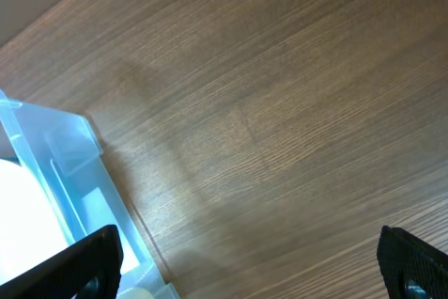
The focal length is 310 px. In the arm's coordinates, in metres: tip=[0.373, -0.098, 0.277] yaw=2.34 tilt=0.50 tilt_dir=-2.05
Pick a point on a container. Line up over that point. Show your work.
Container: at (39, 137)
Where the gripper would land: (298, 166)
Error right in the image ≈ -0.279 m
Error up in the image ≈ 0.035 m
Image right, in the arm's axes = (cos(yaw), sin(yaw)) = (cos(2.34), sin(2.34)) = (-0.696, 0.718)
Image up, in the arm's axes = (-sin(yaw), cos(yaw)) = (-0.718, -0.696)
Move = error right × image right + error up × image up = -0.279 × (-0.696, 0.718) + 0.035 × (-0.718, -0.696) = (0.169, -0.225) m
Target = tip + move = (0.373, -0.098) + (0.169, -0.225) = (0.542, -0.323) m
Distance to move = √(0.169² + (-0.225)²) = 0.281 m
Lined up before the move (within 0.02 m)? 0.281 ≥ 0.02, so no
